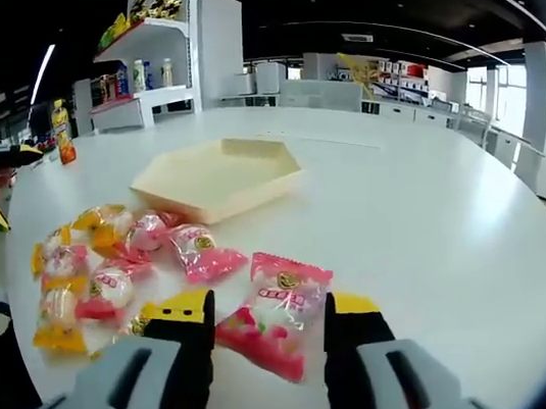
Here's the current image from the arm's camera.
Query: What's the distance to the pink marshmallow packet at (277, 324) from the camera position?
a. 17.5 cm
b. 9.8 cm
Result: b. 9.8 cm
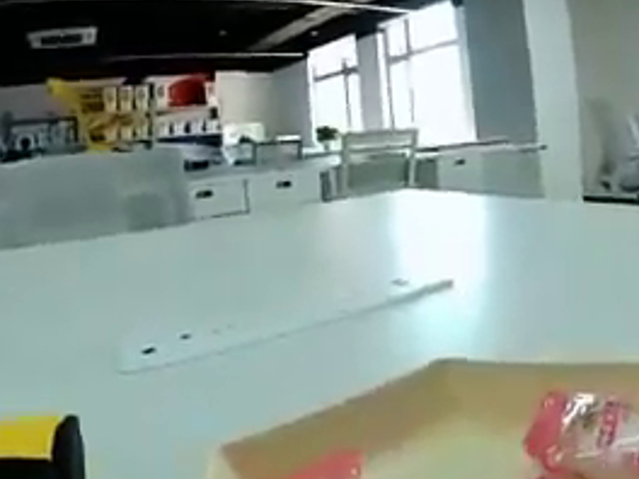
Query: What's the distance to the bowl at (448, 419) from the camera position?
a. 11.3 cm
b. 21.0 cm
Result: b. 21.0 cm
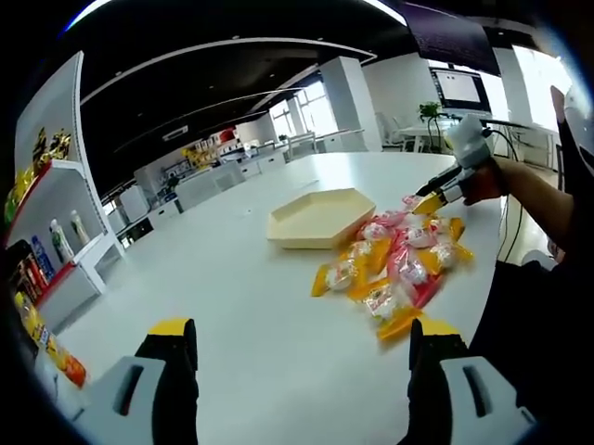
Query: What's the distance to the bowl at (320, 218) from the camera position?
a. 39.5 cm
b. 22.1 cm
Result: a. 39.5 cm
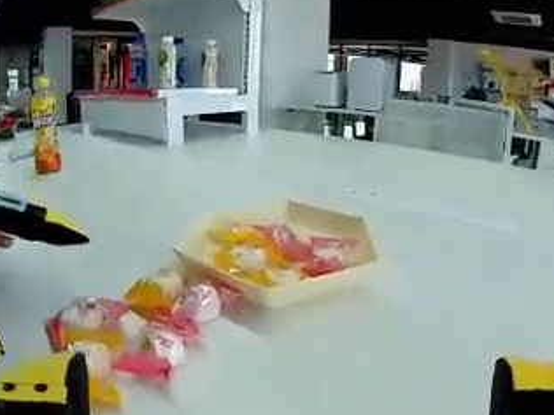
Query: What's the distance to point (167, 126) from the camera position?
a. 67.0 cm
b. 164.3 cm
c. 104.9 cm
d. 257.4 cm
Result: c. 104.9 cm
